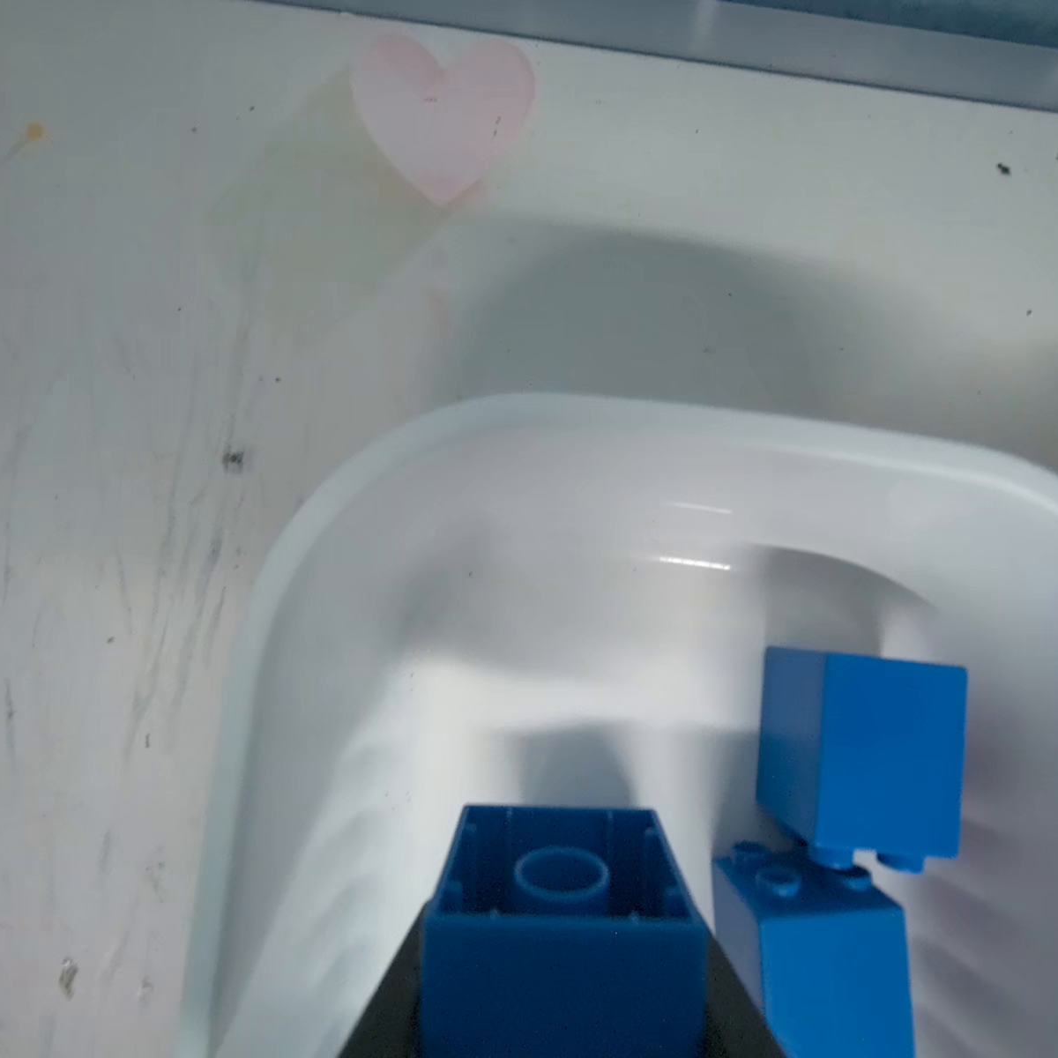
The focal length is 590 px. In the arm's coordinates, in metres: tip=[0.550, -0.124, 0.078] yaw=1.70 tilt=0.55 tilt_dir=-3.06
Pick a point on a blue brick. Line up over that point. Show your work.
Blue brick: pixel (566, 942)
Spot straight below the gripper: (550, 912)
Gap right in the image ≈ 0.000 m
Gap up in the image ≈ 0.009 m, after correcting for the viewing angle (in raw pixels, the point is below the landing spot)
Image right, in the arm's axes = (cos(yaw), sin(yaw)) = (cos(1.70), sin(1.70)) = (-0.129, 0.992)
Image up, in the arm's axes = (-sin(yaw), cos(yaw)) = (-0.992, -0.129)
Move = gap right * image right + gap up * image up = 0.000 * (-0.129, 0.992) + 0.009 * (-0.992, -0.129) = (-0.009, -0.001) m
Goal = tip + move = (0.550, -0.124) + (-0.009, -0.001) = (0.541, -0.125) m
Length of the move = sqrt((-0.009)^2 + (-0.001)^2) = 0.009 m
Lined up to begin with (within 0.02 m)? 0.009 < 0.02, so yes
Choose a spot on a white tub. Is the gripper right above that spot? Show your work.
White tub: pixel (525, 597)
Spot straight below the gripper: (550, 912)
Gap right in the image ≈ -0.005 m
Gap up in the image ≈ 0.048 m
Image right, in the arm's axes = (cos(yaw), sin(yaw)) = (cos(1.70), sin(1.70)) = (-0.129, 0.992)
Image up, in the arm's axes = (-sin(yaw), cos(yaw)) = (-0.992, -0.129)
Move = gap right * image right + gap up * image up = -0.005 * (-0.129, 0.992) + 0.048 * (-0.992, -0.129) = (-0.047, -0.011) m
Goal = tip + move = (0.550, -0.124) + (-0.047, -0.011) = (0.503, -0.135) m
Length of the move = sqrt((-0.047)^2 + (-0.011)^2) = 0.048 m
Lined up (within 0.02 m)? 0.048 >= 0.02, so no
